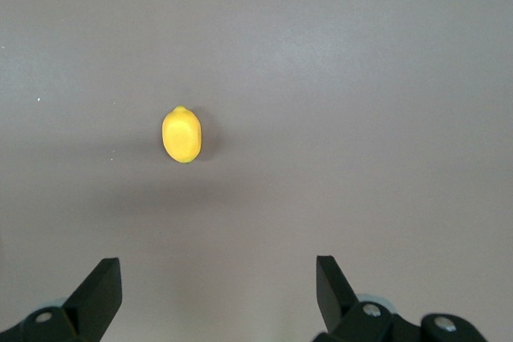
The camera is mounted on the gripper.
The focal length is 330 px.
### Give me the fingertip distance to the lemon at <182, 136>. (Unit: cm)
36

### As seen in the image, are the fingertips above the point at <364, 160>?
no

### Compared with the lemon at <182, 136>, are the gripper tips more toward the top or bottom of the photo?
bottom

